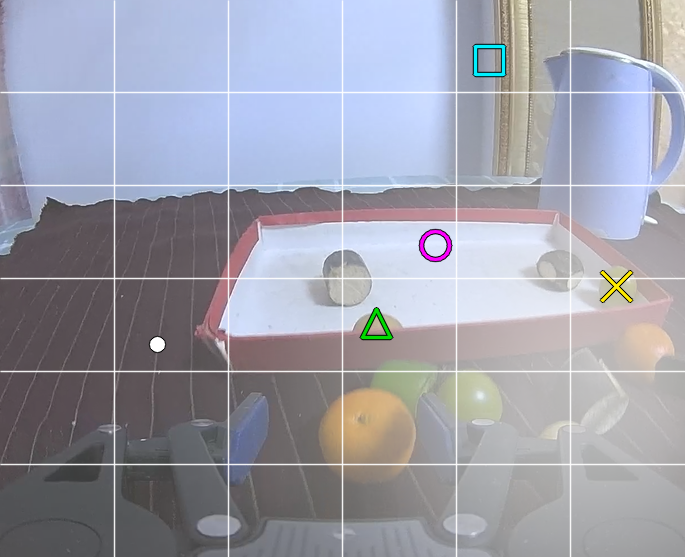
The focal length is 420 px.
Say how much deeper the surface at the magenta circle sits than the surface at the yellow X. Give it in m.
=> 0.122 m
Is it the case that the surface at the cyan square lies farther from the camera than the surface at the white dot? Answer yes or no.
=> yes
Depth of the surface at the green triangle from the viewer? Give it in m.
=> 0.243 m
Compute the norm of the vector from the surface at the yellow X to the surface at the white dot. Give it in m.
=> 0.345 m
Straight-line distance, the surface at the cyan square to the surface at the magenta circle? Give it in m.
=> 0.576 m
